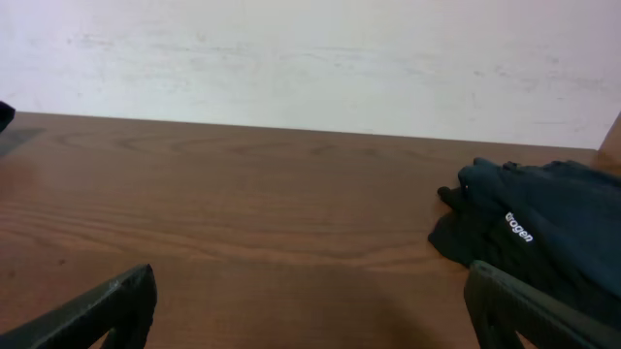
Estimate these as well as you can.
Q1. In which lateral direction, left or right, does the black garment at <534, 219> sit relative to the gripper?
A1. right

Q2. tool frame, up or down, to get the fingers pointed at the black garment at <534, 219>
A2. down

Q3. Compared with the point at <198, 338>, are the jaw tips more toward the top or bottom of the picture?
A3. top

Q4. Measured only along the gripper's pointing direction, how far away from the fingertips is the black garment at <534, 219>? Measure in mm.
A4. 201

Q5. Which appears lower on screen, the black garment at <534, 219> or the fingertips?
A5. the fingertips

